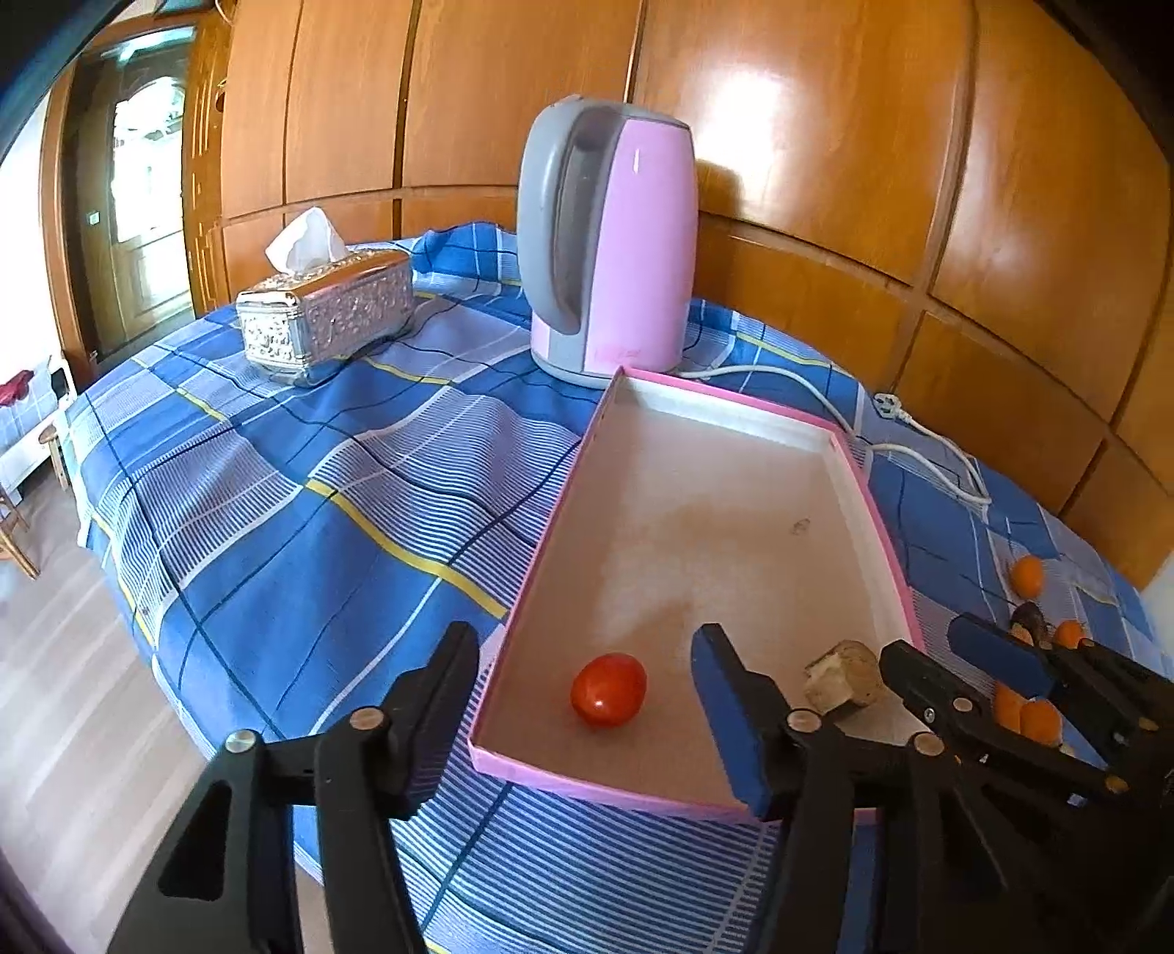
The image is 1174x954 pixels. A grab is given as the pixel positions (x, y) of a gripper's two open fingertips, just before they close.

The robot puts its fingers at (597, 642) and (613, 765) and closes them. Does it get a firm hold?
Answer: Yes

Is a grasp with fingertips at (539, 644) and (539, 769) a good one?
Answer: No

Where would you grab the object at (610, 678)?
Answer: [[547, 681], [665, 720]]

